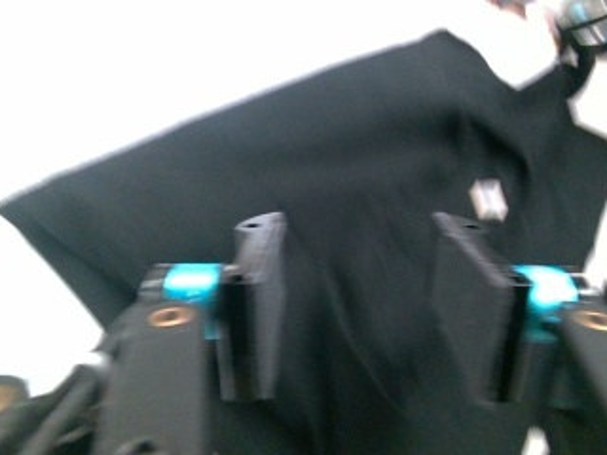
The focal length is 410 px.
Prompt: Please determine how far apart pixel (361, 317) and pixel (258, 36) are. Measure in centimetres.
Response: 24.7

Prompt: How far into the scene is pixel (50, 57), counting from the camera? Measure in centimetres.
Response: 26.8

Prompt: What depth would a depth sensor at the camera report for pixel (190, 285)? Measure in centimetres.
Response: 8.4

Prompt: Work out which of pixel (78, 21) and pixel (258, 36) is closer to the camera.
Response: pixel (78, 21)

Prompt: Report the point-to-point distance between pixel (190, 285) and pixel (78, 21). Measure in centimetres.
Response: 30.1

